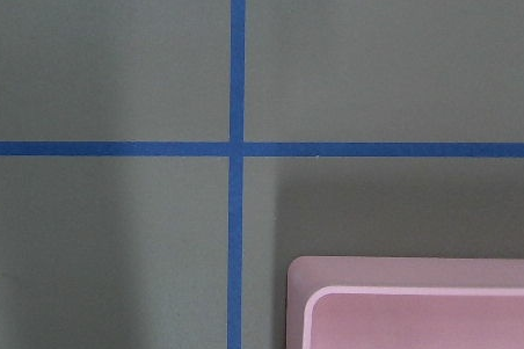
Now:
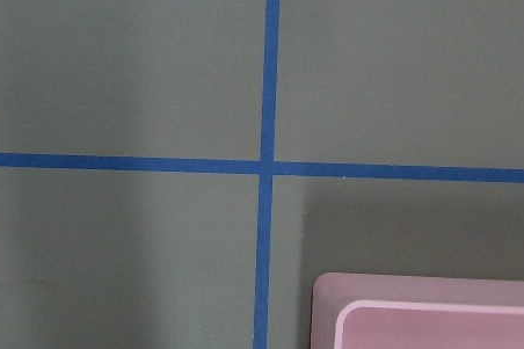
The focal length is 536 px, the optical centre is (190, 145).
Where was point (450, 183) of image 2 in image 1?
[428, 160]
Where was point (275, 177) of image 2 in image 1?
[245, 159]
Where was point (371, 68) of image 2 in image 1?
[343, 42]
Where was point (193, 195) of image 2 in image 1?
[160, 180]
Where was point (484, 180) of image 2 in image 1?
[462, 155]
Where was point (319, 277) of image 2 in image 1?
[293, 261]
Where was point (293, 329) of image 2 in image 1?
[268, 316]
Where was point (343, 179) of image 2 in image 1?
[317, 158]
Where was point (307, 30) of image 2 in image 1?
[276, 3]
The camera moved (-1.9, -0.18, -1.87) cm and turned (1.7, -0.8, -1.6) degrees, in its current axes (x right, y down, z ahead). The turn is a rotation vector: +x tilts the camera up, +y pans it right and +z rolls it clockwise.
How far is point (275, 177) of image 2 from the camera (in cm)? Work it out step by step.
Match in image 1: (245, 159)
Lens distortion: small
Corrected for the turn = (245, 159) rotated by (-1.7, 0.8, 1.6) degrees = (252, 177)
Parallax in x = 252 - 275 = -23 px
Pixels from centre = 252 - 190 = 62 px
Depth = (focal length * move right - pixels from centre * move ahead) / parallax = (536 * (-1.9) - 62 * (-1.87)) / (-23) = (-1018.4 - (-115.94)) / (-23) = -902.46 / (-23) = 39.2 cm
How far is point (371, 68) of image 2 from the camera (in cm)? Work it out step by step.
Match in image 1: (343, 42)
Lens distortion: small
Corrected for the turn = (343, 42) rotated by (-1.7, 0.8, 1.6) degrees = (353, 62)
Parallax in x = 353 - 371 = -18 px
Pixels from centre = 353 - 190 = 163 px
Depth = (focal length * move right - pixels from centre * move ahead) / parallax = (536 * (-1.9) - 163 * (-1.87)) / (-18) = (-1018.4 - (-304.81)) / (-18) = -713.59 / (-18) = 39.6 cm
